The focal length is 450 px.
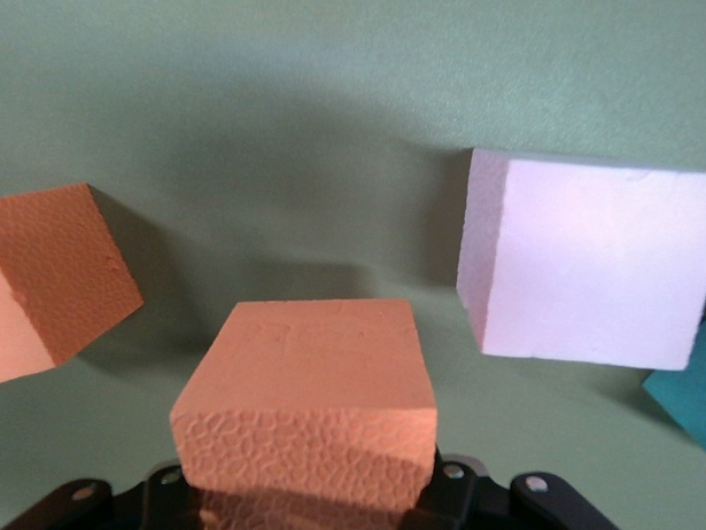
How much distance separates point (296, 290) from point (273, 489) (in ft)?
0.34

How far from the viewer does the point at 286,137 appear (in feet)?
0.58

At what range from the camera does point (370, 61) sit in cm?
16.7

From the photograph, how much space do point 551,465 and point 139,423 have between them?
0.21 meters

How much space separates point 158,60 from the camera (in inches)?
6.81

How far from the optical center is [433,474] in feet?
0.35

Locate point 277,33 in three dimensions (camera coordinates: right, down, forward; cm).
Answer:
(-2.9, -8.7, 16.7)

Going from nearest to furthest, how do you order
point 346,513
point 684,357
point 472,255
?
1. point 346,513
2. point 684,357
3. point 472,255

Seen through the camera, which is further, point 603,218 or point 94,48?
point 94,48

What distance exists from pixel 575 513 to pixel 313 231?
134mm

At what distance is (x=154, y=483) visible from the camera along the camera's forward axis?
0.10 metres

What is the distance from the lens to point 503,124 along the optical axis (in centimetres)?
17.0

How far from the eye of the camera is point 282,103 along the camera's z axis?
0.572ft

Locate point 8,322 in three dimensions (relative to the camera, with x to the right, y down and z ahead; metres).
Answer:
(-0.114, 0.019, 0.146)

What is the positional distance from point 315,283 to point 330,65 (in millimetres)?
89

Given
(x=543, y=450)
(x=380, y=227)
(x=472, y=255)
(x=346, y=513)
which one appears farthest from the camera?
(x=543, y=450)

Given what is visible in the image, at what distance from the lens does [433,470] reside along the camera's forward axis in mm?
107

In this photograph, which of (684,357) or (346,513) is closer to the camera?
(346,513)

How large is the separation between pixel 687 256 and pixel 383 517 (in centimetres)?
10.7

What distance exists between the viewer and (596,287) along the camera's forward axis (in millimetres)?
126

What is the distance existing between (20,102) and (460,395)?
22.9 centimetres

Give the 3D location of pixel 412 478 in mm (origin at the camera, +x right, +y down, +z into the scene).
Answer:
(14, 49, 101)

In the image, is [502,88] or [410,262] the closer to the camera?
[502,88]
